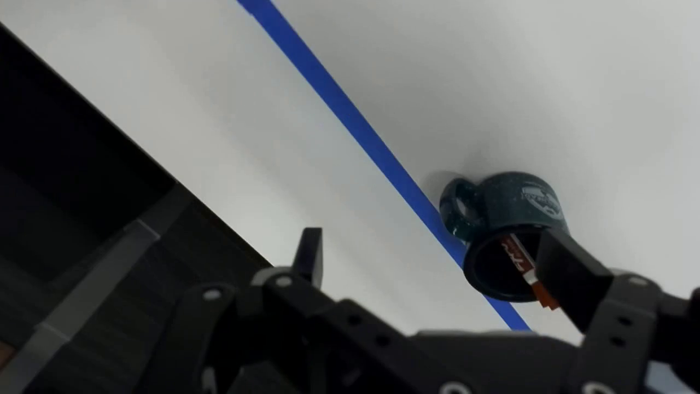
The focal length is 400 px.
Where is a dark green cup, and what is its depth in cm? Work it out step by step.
Location: (501, 207)
Opposite edges: (497, 174), (514, 301)
Size in pixels = sqrt((514 - 497)**2 + (301 - 174)**2) = 128 px
True size ~ 12.8 cm
Depth = focal length * true size / size in pixels = 400 * 12.8 / 128 = 40.0 cm
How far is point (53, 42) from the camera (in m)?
0.434
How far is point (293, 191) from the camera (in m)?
0.491
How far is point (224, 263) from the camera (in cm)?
189.8
